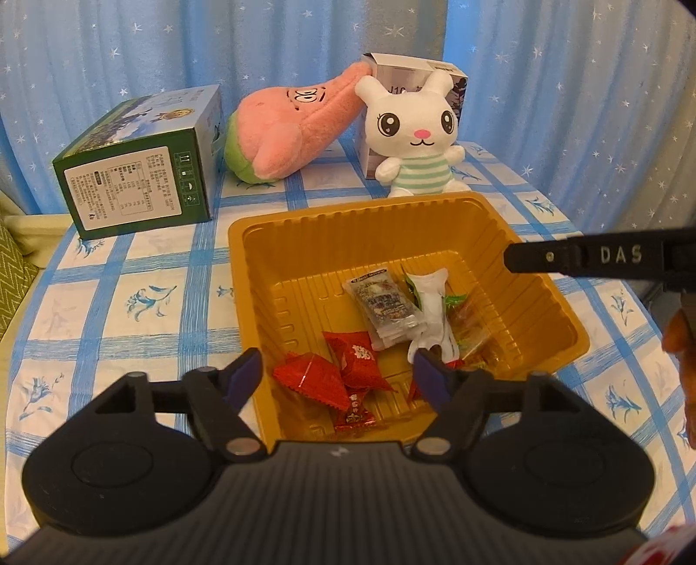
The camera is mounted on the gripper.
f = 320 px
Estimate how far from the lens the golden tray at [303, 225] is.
Roughly 0.289 meters.
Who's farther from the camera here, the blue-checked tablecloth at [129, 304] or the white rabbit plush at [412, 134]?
The white rabbit plush.
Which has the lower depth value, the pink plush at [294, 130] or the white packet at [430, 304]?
The white packet.
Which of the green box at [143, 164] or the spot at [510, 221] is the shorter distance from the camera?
The green box at [143, 164].
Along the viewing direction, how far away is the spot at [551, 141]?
Roughly 0.607 meters.
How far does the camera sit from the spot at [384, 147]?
Roughly 0.374 meters.
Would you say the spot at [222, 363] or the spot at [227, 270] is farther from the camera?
The spot at [227, 270].
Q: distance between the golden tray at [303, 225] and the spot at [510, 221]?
Roughly 0.319 meters.
